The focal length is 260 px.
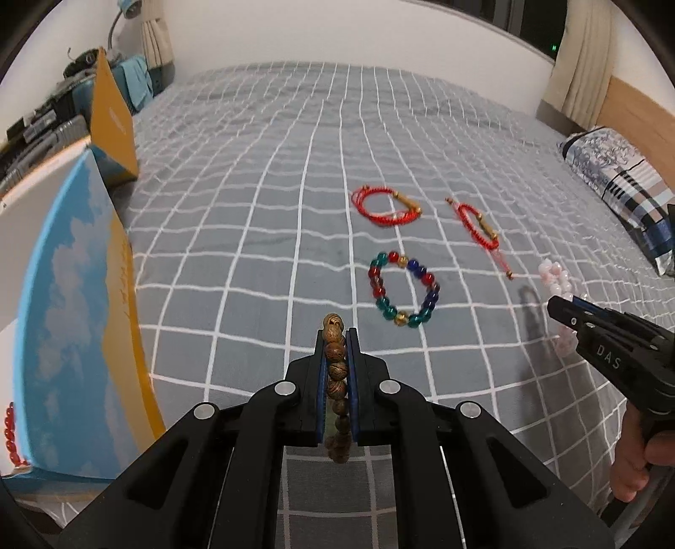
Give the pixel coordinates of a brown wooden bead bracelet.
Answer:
(336,368)

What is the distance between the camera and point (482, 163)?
0.436m

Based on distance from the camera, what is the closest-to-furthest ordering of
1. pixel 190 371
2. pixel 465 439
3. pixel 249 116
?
pixel 465 439 < pixel 190 371 < pixel 249 116

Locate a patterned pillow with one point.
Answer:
(620, 178)

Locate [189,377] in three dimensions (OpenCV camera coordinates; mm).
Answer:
(-93, 64, 138)

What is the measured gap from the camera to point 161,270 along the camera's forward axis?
0.190 metres

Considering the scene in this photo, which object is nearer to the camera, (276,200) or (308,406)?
(308,406)

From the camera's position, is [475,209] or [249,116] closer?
[475,209]

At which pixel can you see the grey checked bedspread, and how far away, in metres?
(253, 211), 0.245 metres

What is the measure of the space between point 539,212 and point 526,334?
274 millimetres

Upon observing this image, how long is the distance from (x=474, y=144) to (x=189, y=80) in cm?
107.6

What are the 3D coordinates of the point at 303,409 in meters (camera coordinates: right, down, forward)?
(-0.010, 0.041, 0.072)

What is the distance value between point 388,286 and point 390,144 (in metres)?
0.332

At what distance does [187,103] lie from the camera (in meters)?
0.594

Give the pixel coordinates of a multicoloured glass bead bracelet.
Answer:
[403, 289]

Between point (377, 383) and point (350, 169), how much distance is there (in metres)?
0.300

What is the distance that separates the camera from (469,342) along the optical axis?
0.576 feet

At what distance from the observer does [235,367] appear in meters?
0.148

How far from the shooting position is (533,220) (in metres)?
0.300

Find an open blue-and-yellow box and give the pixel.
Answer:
[85, 317]

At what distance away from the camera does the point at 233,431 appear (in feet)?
0.209

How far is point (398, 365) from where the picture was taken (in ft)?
0.542
